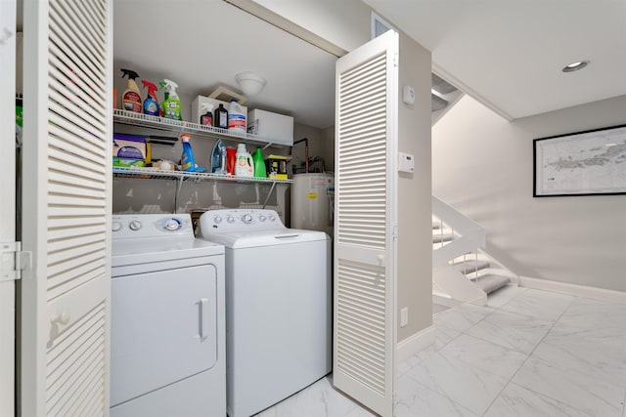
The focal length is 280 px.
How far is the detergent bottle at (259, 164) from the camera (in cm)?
214.6
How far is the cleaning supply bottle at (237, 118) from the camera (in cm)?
197.6
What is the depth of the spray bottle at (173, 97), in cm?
175.0
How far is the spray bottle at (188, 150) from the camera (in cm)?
184.7
